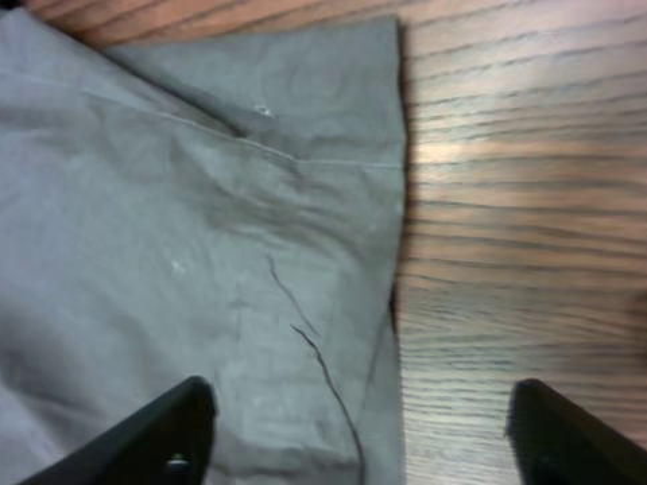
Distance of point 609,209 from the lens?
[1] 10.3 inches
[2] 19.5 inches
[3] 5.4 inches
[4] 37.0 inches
3
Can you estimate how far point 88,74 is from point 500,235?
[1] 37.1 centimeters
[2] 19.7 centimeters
2
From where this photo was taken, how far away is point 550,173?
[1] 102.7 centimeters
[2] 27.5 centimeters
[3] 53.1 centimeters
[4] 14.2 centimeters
4
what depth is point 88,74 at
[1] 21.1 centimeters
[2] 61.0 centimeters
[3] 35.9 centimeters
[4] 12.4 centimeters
1
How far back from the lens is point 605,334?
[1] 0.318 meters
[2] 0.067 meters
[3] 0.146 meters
3
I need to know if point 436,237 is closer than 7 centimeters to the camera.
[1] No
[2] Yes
1
